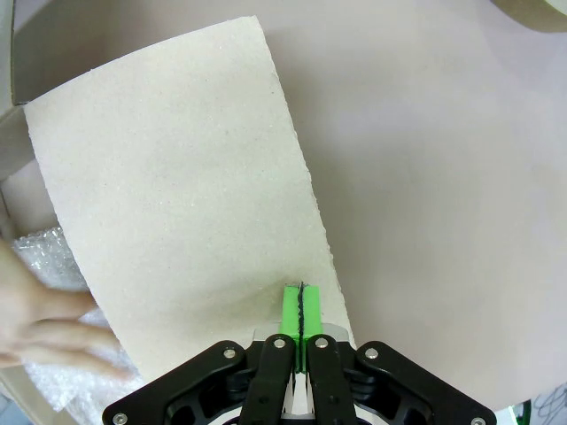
The distance from the camera to point [394, 138] is 7.8 inches.
From the lens, point [62, 101] is about 4.6 inches away.
By my estimate, point [247, 173] is 5.2 inches from the camera.
The straight-line distance between point [394, 138] and point [480, 111] is 2.6 inches.
In terms of distance to the camera, between point [120, 312] and point [446, 297] the larger belongs to point [446, 297].
Point [62, 101] and point [446, 297] are 10.9 inches apart.
The distance from the camera to point [438, 286] is 8.8 inches.
